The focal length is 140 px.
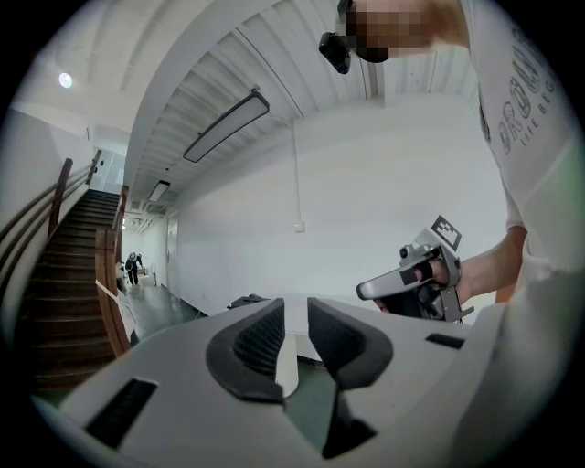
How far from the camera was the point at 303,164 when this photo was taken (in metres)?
1.251

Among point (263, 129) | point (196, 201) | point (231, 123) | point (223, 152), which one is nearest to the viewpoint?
point (231, 123)

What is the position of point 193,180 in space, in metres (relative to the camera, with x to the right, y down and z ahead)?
(-2.057, -1.067, 2.378)

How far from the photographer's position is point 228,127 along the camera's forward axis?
3.261 ft

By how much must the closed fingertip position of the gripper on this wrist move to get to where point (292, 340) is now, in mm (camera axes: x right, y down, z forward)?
(-16, 691, 691)

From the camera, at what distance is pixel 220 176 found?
74.41 inches

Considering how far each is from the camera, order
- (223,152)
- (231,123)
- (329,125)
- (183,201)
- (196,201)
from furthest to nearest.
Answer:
(183,201), (196,201), (223,152), (329,125), (231,123)

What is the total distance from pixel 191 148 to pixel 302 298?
190.0 cm

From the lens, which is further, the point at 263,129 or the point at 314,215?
the point at 263,129

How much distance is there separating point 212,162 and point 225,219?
1102mm

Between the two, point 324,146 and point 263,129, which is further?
point 263,129

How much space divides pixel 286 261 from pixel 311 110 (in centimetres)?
163.1

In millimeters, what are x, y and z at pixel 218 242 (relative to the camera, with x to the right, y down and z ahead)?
(-1030, 145, 1749)

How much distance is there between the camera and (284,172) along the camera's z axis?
1.341 metres

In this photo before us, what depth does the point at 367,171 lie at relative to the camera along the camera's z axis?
98.7 cm

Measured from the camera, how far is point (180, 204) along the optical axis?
2662mm

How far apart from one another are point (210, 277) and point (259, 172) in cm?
161.3

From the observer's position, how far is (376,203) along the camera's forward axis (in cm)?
94.7

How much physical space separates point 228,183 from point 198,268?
146.3 centimetres

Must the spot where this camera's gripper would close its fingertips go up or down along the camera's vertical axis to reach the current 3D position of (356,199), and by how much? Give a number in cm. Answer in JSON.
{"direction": "up", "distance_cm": 31.0}

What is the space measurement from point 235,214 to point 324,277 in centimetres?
126.4

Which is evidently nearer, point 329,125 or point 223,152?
point 329,125

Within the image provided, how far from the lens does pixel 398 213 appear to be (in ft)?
2.852

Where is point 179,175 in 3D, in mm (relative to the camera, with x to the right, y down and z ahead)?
(-2189, -1104, 2098)

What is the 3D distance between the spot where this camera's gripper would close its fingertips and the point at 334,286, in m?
1.047

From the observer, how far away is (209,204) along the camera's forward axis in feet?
6.393

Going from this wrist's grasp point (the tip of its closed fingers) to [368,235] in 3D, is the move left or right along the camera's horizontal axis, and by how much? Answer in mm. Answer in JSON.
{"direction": "right", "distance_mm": 559}
